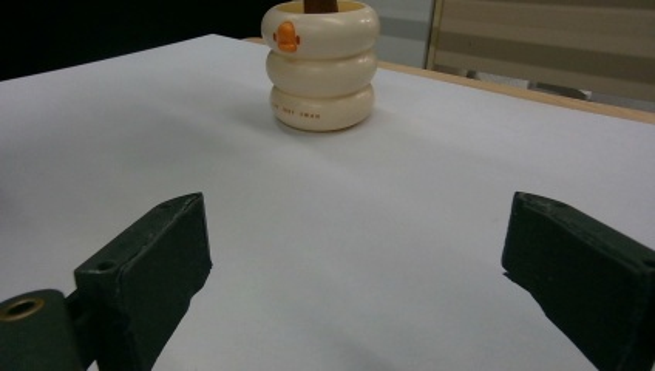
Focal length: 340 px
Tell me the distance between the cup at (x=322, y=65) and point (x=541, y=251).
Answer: Straight line: 9.3 inches.
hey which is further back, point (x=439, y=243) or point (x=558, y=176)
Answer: Point (x=558, y=176), by depth.
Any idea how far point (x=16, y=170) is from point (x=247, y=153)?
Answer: 7.3 inches
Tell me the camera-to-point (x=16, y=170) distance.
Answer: I'd estimate 10.6 inches.
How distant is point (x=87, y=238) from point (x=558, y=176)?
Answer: roughly 13.0 inches
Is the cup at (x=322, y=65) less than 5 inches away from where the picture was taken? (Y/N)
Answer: N.
